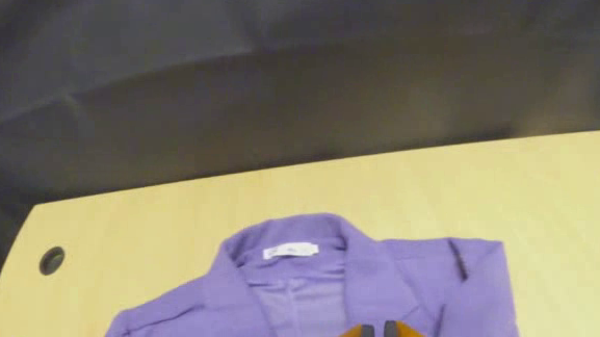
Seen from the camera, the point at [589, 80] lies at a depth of 382 millimeters.
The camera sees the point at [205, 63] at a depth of 416 millimeters.
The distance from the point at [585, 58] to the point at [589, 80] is 54 millimeters.
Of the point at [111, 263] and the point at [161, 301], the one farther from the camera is the point at [111, 263].
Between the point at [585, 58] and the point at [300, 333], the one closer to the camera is the point at [300, 333].
